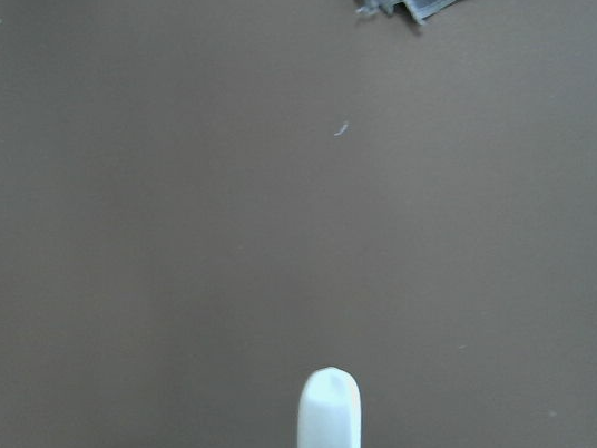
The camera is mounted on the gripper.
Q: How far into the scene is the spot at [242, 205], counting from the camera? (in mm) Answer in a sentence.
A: The spot at [242, 205] has a depth from the camera of 325 mm.
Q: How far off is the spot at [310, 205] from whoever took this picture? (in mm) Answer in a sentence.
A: The z-distance from the camera to the spot at [310, 205] is 320 mm.
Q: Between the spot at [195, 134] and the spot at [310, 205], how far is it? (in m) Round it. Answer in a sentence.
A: The 3D distance between the spot at [310, 205] and the spot at [195, 134] comes to 0.09 m.
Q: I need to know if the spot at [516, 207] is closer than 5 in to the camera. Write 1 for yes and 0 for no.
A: 0
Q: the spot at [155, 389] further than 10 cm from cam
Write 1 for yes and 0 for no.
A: 1
